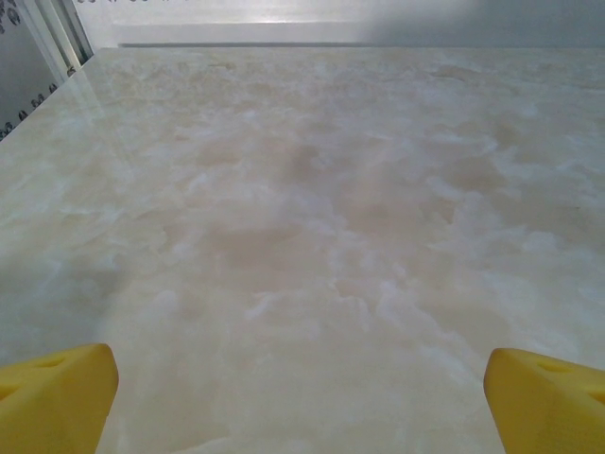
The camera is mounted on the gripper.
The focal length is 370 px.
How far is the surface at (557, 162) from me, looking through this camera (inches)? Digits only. 9.6
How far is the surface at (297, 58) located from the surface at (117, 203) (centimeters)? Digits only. 23.2
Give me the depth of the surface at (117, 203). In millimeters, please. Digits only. 235
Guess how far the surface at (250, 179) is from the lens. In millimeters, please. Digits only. 246
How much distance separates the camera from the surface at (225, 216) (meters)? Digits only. 0.223
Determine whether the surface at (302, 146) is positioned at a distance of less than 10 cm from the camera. No.
